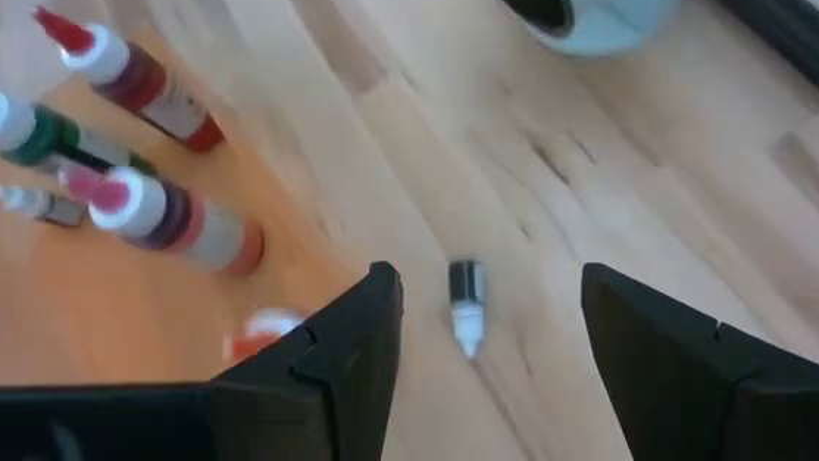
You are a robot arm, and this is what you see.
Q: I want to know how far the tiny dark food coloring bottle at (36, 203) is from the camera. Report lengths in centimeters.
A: approx. 30.0 centimeters
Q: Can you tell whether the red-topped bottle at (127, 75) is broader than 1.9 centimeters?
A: yes
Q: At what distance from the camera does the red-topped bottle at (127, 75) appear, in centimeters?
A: approx. 25.4 centimeters
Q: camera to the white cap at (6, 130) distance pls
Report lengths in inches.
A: approx. 9.5 inches
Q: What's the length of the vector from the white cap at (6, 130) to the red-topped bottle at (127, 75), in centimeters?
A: approx. 6.3 centimeters
